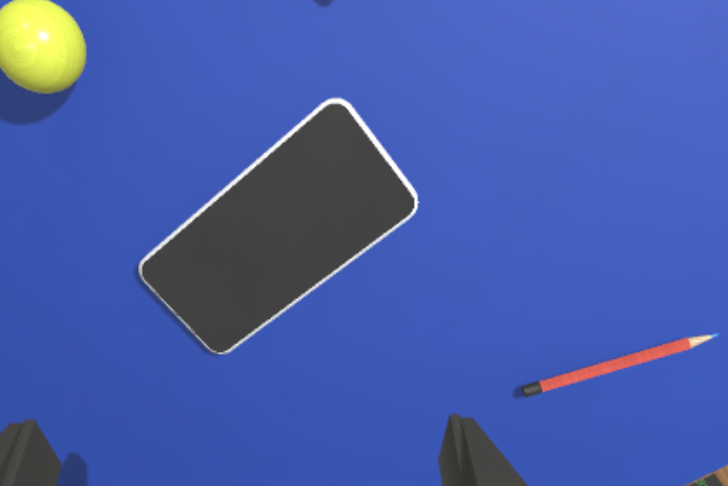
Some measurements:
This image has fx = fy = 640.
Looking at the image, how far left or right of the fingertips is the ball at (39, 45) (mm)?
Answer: 113 left
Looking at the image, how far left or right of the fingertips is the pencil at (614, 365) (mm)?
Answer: 187 right
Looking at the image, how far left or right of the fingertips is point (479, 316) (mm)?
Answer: 109 right
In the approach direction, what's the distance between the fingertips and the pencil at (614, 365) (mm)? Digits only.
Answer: 164
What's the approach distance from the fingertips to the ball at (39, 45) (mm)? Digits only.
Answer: 228
